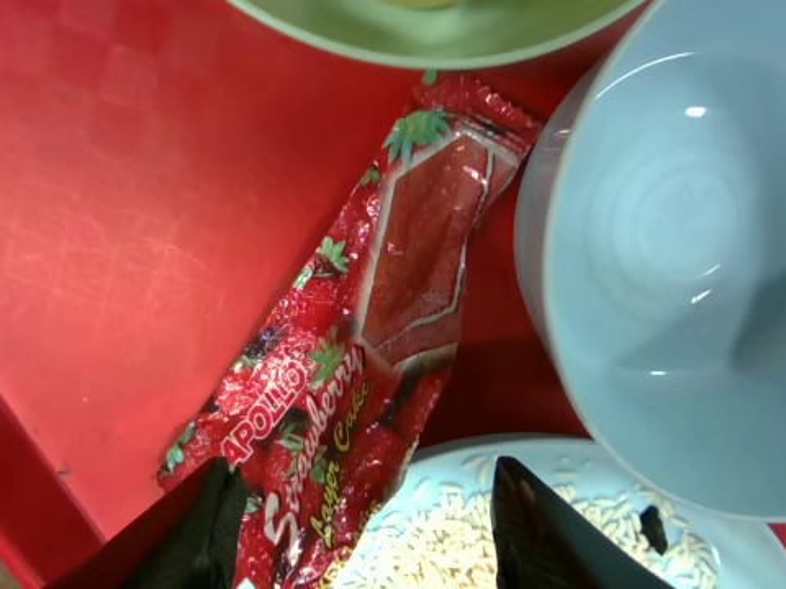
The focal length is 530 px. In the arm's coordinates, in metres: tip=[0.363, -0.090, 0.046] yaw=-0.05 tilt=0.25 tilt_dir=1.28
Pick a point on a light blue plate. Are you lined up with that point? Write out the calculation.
Light blue plate: at (452, 465)
Spot straight below the gripper: (356, 396)
Gap right in the image ≈ 0.028 m
Gap up in the image ≈ -0.026 m
Image right, in the arm's axes = (cos(yaw), sin(yaw)) = (cos(-0.05), sin(-0.05)) = (0.999, -0.050)
Image up, in the arm's axes = (-sin(yaw), cos(yaw)) = (0.050, 0.999)
Move = gap right × image right + gap up × image up = 0.028 × (0.999, -0.050) + (-0.026) × (0.050, 0.999) = (0.027, -0.027) m
Target = tip + move = (0.363, -0.090) + (0.027, -0.027) = (0.390, -0.117) m
Distance to move = √(0.027² + (-0.027)²) = 0.038 m
Lined up (within 0.02 m)? 0.038 ≥ 0.02, so no
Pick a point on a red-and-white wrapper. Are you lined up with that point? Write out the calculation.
Red-and-white wrapper: at (313, 416)
Spot straight below the gripper: (356, 396)
Gap right in the image ≈ -0.011 m
Gap up in the image ≈ -0.008 m
Image right, in the arm's axes = (cos(yaw), sin(yaw)) = (cos(-0.05), sin(-0.05)) = (0.999, -0.050)
Image up, in the arm's axes = (-sin(yaw), cos(yaw)) = (0.050, 0.999)
Move = gap right × image right + gap up × image up = -0.011 × (0.999, -0.050) + (-0.008) × (0.050, 0.999) = (-0.011, -0.007) m
Target = tip + move = (0.363, -0.090) + (-0.011, -0.007) = (0.352, -0.097) m
Distance to move = √((-0.011)² + (-0.007)²) = 0.013 m
Lined up (within 0.02 m)? 0.013 < 0.02, so yes
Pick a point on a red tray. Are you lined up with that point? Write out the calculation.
Red tray: at (110, 148)
Spot straight below the gripper: (356, 396)
Gap right in the image ≈ -0.060 m
Gap up in the image ≈ 0.061 m
Image right, in the arm's axes = (cos(yaw), sin(yaw)) = (cos(-0.05), sin(-0.05)) = (0.999, -0.050)
Image up, in the arm's axes = (-sin(yaw), cos(yaw)) = (0.050, 0.999)
Move = gap right × image right + gap up × image up = -0.060 × (0.999, -0.050) + 0.061 × (0.050, 0.999) = (-0.057, 0.064) m
Target = tip + move = (0.363, -0.090) + (-0.057, 0.064) = (0.306, -0.026) m
Distance to move = √((-0.057)² + 0.064²) = 0.086 m
Lined up (within 0.02 m)? 0.086 ≥ 0.02, so no
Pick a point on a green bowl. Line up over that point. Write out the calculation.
Green bowl: at (539, 23)
Spot straight below the gripper: (356, 396)
Gap right in the image ≈ 0.033 m
Gap up in the image ≈ 0.082 m
Image right, in the arm's axes = (cos(yaw), sin(yaw)) = (cos(-0.05), sin(-0.05)) = (0.999, -0.050)
Image up, in the arm's axes = (-sin(yaw), cos(yaw)) = (0.050, 0.999)
Move = gap right × image right + gap up × image up = 0.033 × (0.999, -0.050) + 0.082 × (0.050, 0.999) = (0.037, 0.080) m
Target = tip + move = (0.363, -0.090) + (0.037, 0.080) = (0.400, -0.010) m
Distance to move = √(0.037² + 0.080²) = 0.088 m
Lined up already (within 0.02 m)? 0.088 ≥ 0.02, so no
